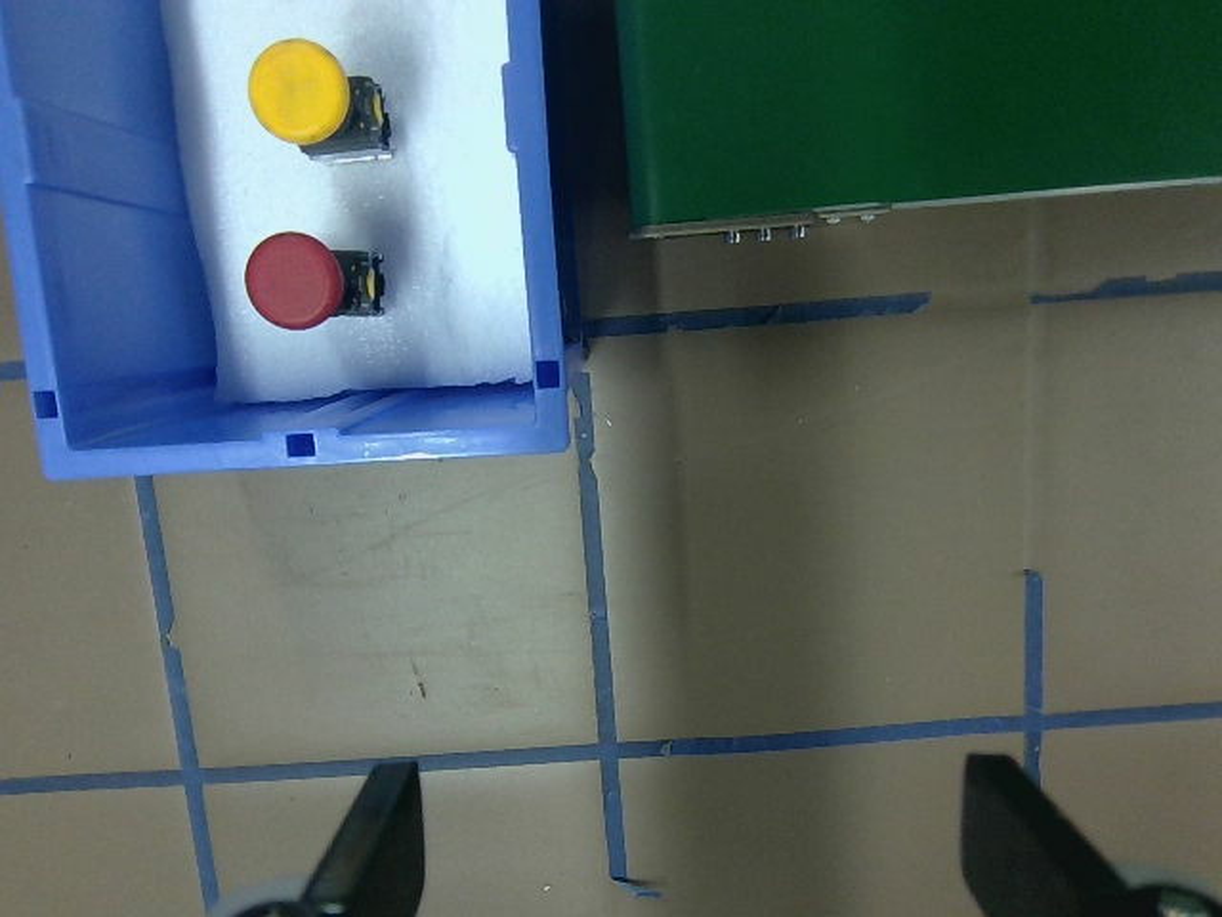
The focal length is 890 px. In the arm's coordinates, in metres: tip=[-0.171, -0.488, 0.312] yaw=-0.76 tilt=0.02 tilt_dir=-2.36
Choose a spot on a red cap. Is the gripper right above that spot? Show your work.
Red cap: at (294, 277)
Where the gripper would land: (643, 491)
Gap right in the image ≈ -0.139 m
Gap up in the image ≈ 0.107 m
Image right, in the arm's axes = (cos(yaw), sin(yaw)) = (cos(-0.76), sin(-0.76)) = (0.725, -0.689)
Image up, in the arm's axes = (-sin(yaw), cos(yaw)) = (0.689, 0.725)
Move = gap right × image right + gap up × image up = -0.139 × (0.725, -0.689) + 0.107 × (0.689, 0.725) = (-0.027, 0.173) m
Target = tip + move = (-0.171, -0.488) + (-0.027, 0.173) = (-0.198, -0.315) m
Length of the move = √((-0.027)² + 0.173²) = 0.175 m
Lined up (within 0.02 m)? 0.175 ≥ 0.02, so no
